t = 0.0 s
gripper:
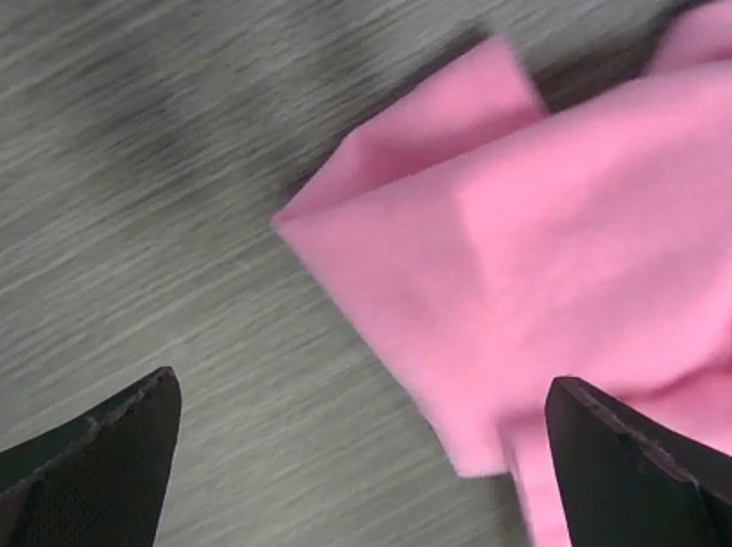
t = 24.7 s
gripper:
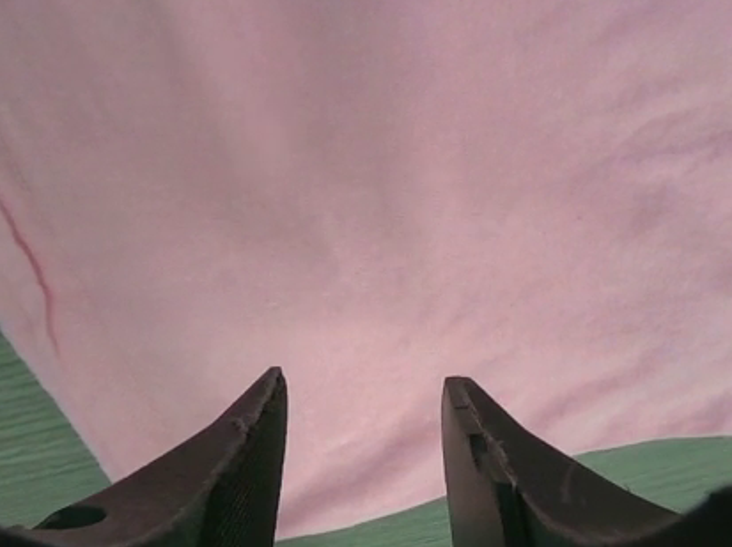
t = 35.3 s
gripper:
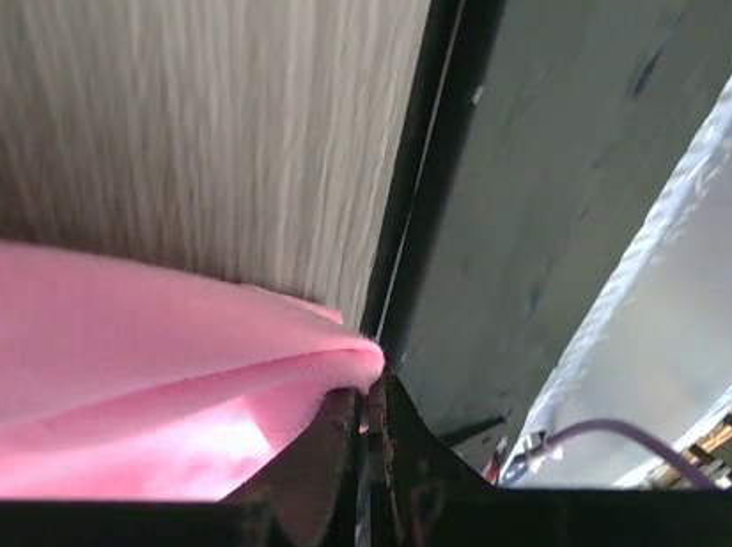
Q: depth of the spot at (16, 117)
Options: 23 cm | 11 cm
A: 11 cm
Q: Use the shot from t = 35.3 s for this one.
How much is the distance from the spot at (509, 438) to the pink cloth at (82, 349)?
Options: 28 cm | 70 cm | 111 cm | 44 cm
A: 28 cm
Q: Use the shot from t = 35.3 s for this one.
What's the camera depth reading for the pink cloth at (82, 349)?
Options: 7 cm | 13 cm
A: 13 cm
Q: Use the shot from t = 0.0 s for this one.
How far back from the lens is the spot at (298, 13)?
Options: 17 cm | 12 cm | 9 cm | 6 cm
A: 17 cm
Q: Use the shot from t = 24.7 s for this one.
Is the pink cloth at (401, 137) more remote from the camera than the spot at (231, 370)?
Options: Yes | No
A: No
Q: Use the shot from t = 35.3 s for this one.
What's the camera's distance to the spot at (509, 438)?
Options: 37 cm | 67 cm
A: 37 cm
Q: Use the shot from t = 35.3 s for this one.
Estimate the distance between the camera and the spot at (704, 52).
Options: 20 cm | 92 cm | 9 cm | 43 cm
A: 20 cm
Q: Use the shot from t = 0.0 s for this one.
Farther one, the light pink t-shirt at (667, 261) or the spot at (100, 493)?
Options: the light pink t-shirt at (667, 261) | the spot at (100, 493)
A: the light pink t-shirt at (667, 261)
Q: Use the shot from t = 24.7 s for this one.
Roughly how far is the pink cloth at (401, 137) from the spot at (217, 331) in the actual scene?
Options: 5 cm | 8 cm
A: 8 cm
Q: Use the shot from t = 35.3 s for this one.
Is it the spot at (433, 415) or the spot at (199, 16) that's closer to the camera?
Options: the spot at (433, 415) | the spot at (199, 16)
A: the spot at (199, 16)
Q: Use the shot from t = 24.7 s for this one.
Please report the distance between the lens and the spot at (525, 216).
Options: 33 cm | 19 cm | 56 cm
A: 19 cm
